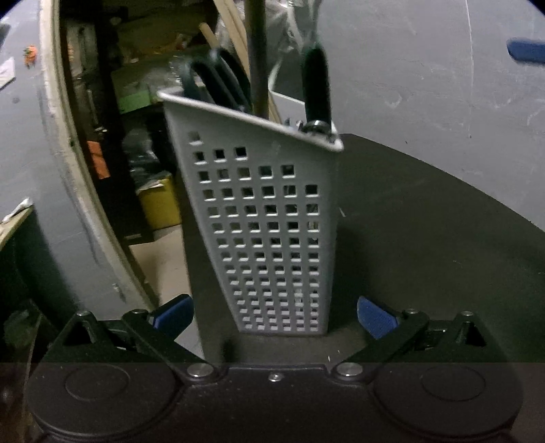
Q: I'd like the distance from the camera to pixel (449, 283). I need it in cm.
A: I'd say 20.1cm.
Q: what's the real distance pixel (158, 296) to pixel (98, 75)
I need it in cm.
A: Straight line: 136.0cm.
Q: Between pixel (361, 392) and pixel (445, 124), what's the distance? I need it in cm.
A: roughly 51.0cm
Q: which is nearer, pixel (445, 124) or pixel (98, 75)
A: Should be pixel (445, 124).
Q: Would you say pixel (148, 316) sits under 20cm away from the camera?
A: Yes
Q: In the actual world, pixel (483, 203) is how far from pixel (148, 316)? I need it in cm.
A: Roughly 44.5cm in a straight line.
